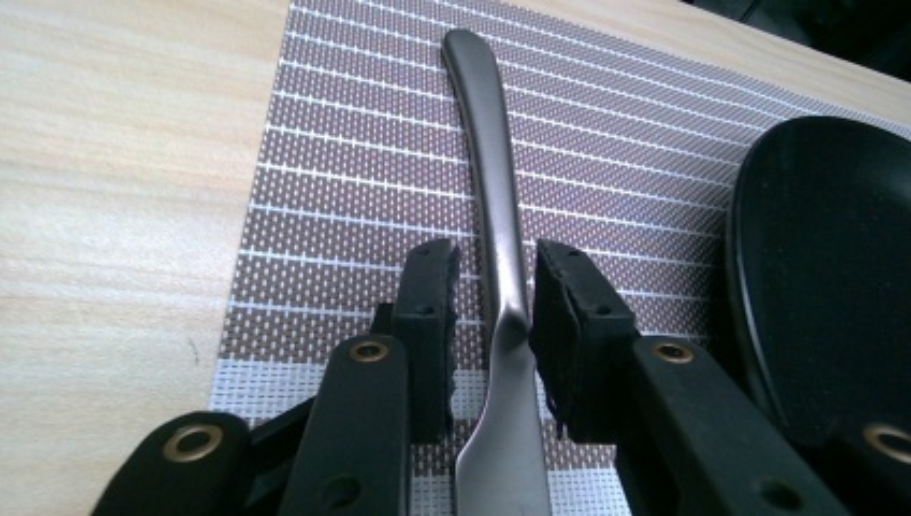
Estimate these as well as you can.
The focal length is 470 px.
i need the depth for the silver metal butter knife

In this image, the depth of the silver metal butter knife is roughly 9.9 cm.

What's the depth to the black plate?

The image puts the black plate at a depth of 17.0 cm.

